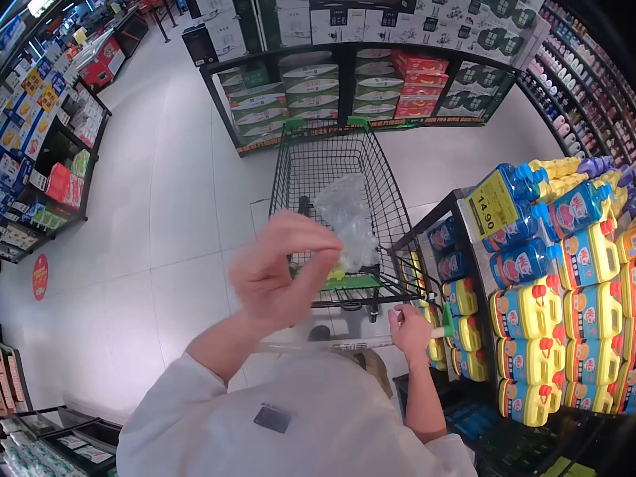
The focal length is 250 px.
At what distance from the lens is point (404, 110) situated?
1.620 metres

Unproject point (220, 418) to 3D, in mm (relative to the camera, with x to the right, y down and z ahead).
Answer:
(-96, 183, 183)

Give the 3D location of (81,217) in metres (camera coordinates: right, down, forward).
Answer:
(-2.492, -0.254, 1.664)

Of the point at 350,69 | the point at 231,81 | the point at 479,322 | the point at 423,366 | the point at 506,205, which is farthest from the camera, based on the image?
the point at 231,81

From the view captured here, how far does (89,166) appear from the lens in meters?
1.768

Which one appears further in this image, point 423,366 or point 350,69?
point 350,69

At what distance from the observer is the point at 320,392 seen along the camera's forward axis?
0.986 ft

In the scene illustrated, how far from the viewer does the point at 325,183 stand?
1174 millimetres

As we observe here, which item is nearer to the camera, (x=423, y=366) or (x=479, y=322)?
(x=423, y=366)

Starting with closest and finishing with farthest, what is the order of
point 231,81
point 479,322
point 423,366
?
point 423,366
point 479,322
point 231,81

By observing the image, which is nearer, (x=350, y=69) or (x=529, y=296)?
(x=529, y=296)

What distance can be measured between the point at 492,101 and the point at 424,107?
835mm

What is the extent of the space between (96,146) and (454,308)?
143.98 inches

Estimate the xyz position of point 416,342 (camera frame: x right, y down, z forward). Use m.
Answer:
(0.221, 0.226, 0.473)

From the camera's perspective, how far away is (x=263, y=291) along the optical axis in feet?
0.618

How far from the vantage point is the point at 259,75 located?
1.246 metres

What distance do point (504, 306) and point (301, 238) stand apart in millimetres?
678

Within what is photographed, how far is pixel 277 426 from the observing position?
19.3 cm

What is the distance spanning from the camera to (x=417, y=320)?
494 millimetres

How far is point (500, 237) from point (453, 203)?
21.4cm

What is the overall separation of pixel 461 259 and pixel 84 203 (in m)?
3.216

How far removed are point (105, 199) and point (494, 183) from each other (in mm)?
2907

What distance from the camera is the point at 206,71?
95.2 centimetres
